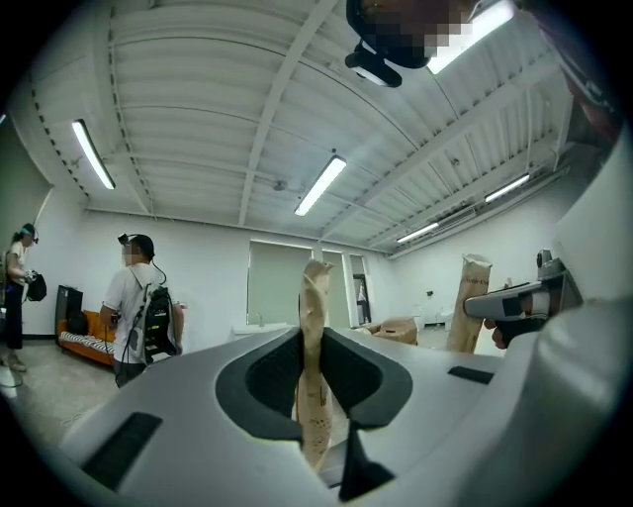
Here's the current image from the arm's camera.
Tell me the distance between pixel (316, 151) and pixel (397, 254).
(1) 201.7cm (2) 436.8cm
(2) 436.8cm

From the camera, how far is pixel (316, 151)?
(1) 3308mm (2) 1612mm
(2) 1612mm

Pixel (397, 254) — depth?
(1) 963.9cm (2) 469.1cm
(2) 469.1cm

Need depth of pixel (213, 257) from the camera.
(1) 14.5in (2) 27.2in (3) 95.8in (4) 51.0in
(3) 95.8in

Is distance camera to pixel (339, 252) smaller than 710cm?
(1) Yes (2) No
(1) Yes

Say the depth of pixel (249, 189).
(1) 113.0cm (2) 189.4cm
(2) 189.4cm

